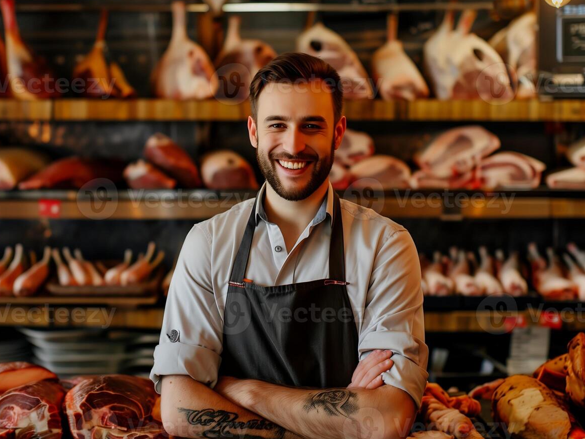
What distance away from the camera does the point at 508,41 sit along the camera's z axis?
11.0 ft

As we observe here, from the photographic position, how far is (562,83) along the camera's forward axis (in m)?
3.25

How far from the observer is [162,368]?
5.65 ft

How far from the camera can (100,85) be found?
3282 millimetres

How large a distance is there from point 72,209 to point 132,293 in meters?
0.50

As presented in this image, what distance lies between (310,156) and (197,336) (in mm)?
558

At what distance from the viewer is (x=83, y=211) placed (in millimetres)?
3190

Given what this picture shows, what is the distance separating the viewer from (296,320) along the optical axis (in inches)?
68.6

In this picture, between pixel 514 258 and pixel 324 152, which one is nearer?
pixel 324 152

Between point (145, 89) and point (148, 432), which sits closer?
point (148, 432)

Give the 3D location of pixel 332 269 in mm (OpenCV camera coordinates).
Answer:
(107, 133, 1817)

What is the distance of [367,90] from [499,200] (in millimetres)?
804

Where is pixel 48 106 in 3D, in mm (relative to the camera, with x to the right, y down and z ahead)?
(-1179, -548, 3213)

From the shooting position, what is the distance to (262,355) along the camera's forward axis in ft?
5.83

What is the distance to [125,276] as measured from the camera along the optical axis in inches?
128

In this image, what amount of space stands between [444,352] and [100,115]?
2.12 metres

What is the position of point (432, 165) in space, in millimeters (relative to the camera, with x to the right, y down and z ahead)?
(686, -265, 3326)

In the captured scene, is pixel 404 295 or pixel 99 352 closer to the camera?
pixel 404 295

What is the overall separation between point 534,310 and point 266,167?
1915mm

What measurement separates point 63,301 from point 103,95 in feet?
3.35

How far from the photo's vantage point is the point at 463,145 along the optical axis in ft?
10.9
